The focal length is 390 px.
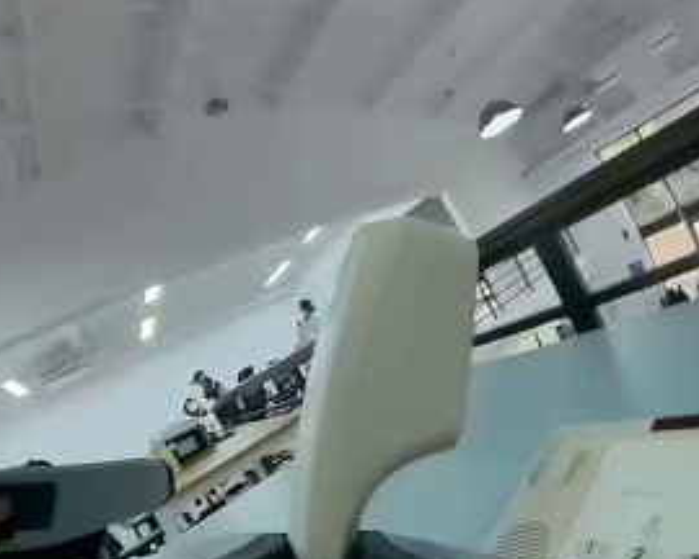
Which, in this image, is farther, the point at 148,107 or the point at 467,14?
the point at 467,14

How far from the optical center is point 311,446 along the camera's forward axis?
94 millimetres

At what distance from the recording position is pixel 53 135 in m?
2.812

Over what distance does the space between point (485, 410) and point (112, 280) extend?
355.7cm

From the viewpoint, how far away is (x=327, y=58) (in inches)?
164.32

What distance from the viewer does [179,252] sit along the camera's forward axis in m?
3.691

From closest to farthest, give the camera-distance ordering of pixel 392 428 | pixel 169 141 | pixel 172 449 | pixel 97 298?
pixel 392 428 < pixel 172 449 < pixel 97 298 < pixel 169 141

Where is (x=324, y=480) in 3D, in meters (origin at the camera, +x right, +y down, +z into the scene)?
(-0.006, 0.052, 0.092)

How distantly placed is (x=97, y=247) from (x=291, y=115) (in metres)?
2.735

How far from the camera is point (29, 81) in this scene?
7.078 ft

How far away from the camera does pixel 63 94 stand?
2608mm

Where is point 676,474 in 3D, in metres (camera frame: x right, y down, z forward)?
(0.195, 0.107, 0.173)

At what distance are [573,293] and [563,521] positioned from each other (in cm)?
73.3

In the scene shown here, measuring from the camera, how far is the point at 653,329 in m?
0.545

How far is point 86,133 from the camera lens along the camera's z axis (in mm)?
3088

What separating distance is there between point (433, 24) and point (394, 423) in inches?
204.12

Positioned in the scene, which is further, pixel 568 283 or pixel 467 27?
pixel 467 27

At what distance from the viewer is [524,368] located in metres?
0.741

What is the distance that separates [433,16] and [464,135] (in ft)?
7.674

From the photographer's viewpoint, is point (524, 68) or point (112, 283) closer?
point (112, 283)

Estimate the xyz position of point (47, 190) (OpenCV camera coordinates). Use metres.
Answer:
(-2.721, -0.902, 3.030)

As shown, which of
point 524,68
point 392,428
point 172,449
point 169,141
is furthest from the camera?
point 524,68

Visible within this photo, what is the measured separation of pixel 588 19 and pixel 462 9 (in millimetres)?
2082
